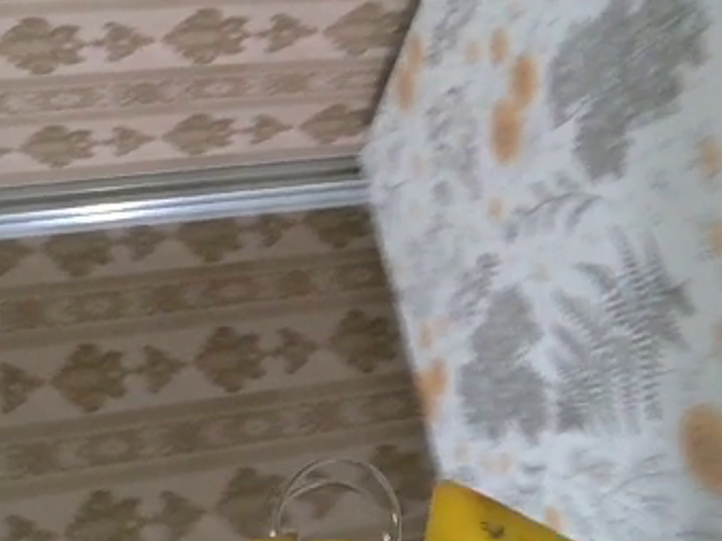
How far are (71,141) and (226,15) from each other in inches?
8.27

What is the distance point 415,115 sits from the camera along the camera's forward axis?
0.69 m

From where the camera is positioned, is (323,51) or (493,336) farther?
(323,51)

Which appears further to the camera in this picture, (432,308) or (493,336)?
(432,308)

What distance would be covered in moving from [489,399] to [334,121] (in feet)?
1.16

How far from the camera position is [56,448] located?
0.74m

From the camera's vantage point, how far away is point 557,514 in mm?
533

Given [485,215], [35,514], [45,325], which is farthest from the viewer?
[45,325]

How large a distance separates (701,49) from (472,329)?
303 mm

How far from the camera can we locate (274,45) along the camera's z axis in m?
0.71

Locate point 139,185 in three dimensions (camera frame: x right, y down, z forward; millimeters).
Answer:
(-227, -87, 834)

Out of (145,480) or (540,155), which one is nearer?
(540,155)

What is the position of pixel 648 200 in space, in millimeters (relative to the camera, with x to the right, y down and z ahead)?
(137, -34, 410)

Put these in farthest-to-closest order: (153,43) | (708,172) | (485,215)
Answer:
(153,43), (485,215), (708,172)

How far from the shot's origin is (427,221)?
68.6cm

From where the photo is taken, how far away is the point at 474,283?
612 mm

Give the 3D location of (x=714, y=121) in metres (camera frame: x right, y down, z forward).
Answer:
(0.149, -0.063, 0.362)

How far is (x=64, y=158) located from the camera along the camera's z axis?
30.76 inches

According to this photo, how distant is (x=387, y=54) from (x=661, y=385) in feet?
1.44

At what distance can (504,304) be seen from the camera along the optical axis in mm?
571

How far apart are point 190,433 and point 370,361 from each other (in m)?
0.19

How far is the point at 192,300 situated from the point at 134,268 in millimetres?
67

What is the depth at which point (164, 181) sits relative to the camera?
33.20 inches
